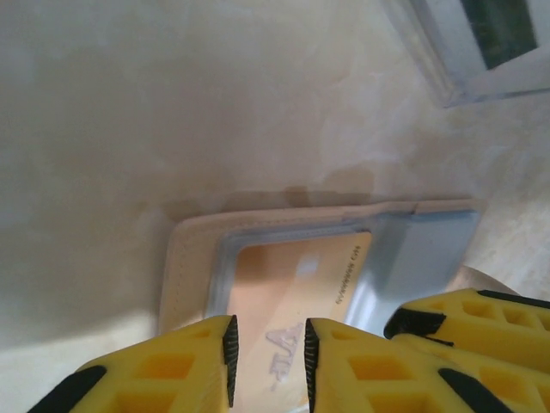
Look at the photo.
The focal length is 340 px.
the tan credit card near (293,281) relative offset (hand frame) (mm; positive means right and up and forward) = 7, 2, 20
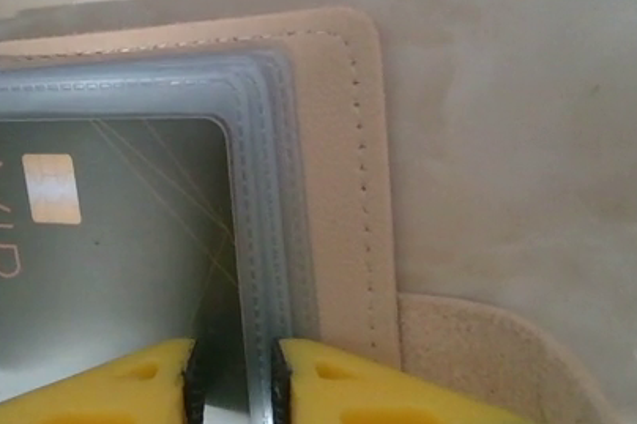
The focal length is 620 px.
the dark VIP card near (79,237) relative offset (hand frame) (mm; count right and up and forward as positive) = -25, 16, 12
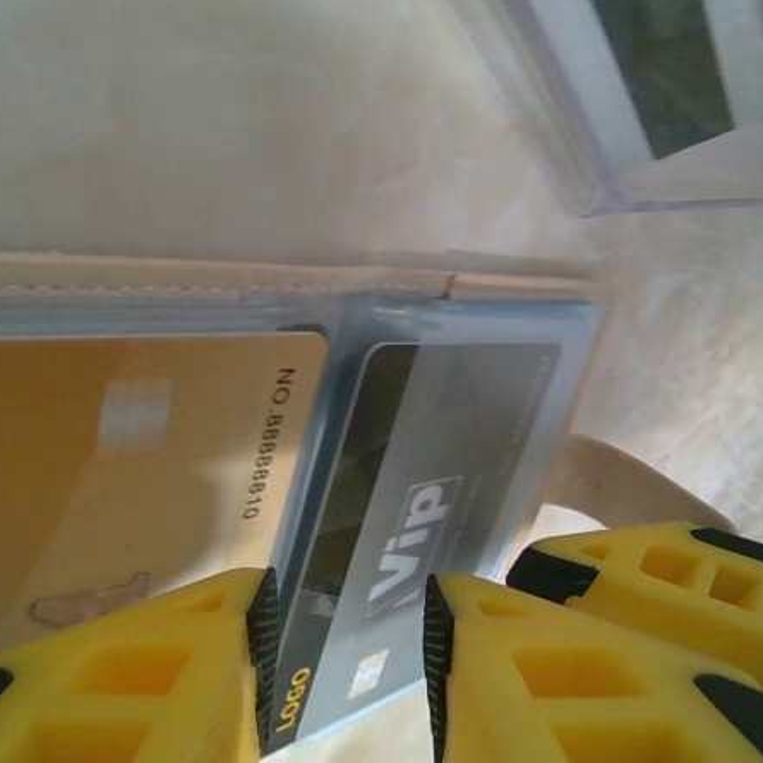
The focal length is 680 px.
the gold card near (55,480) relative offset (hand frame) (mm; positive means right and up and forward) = -37, 21, 0
